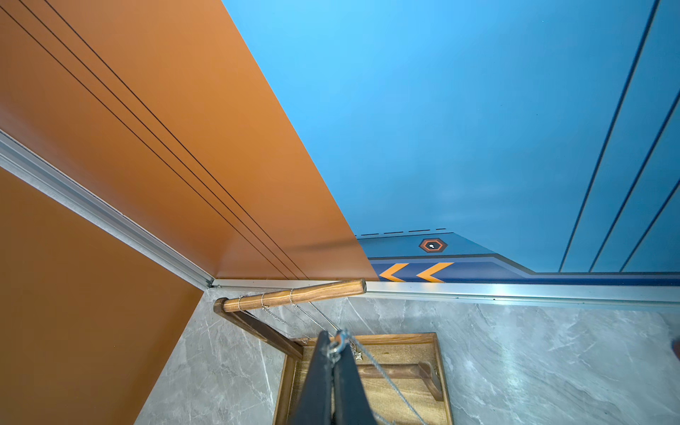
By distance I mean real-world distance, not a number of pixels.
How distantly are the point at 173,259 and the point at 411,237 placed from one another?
0.716 m

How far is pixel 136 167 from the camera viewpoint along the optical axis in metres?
0.466

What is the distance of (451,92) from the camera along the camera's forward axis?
0.801 ft

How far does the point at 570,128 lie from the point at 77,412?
1.014 meters

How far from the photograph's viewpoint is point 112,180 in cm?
52.1

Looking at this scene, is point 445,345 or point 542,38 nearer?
point 542,38

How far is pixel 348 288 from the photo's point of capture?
0.290 metres

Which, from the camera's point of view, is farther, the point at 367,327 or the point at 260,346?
the point at 260,346

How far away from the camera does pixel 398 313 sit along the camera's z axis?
492 mm

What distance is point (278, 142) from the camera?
0.341 m

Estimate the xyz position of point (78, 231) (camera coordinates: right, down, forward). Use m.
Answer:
(-0.617, 0.055, 0.579)

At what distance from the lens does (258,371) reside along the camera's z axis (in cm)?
54.1

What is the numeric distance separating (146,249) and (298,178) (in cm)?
59.4

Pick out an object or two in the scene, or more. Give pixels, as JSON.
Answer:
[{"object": "necklace", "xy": [386, 378]}]

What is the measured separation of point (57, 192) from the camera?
0.546 meters

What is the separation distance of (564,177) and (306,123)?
0.319m

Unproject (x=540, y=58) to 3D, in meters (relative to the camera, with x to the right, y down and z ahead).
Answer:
(0.184, -0.122, 0.210)

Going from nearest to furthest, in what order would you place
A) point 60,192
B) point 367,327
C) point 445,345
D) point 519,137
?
point 519,137 < point 445,345 < point 367,327 < point 60,192
